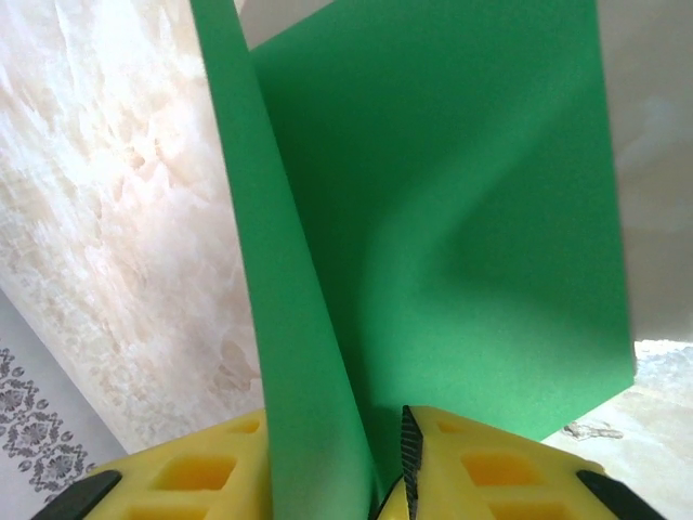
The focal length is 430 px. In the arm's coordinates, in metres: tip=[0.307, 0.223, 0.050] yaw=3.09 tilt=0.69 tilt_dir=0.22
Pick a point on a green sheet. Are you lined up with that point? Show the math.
Green sheet: at (441, 125)
Where the gripper would land if it went straight down: (433, 330)
Offset right in the image ≈ -0.007 m
Offset up in the image ≈ 0.055 m
Image right, in the arm's axes = (cos(yaw), sin(yaw)) = (cos(3.09), sin(3.09)) = (-0.999, 0.052)
Image up, in the arm's axes = (-sin(yaw), cos(yaw)) = (-0.052, -0.999)
Move = offset right × image right + offset up × image up = -0.007 × (-0.999, 0.052) + 0.055 × (-0.052, -0.999) = (0.004, -0.055) m
Goal = tip + move = (0.307, 0.223) + (0.004, -0.055) = (0.311, 0.168) m
Distance to move = √(0.004² + (-0.055)²) = 0.055 m
Lined up (within 0.02 m)? 0.055 ≥ 0.02, so no
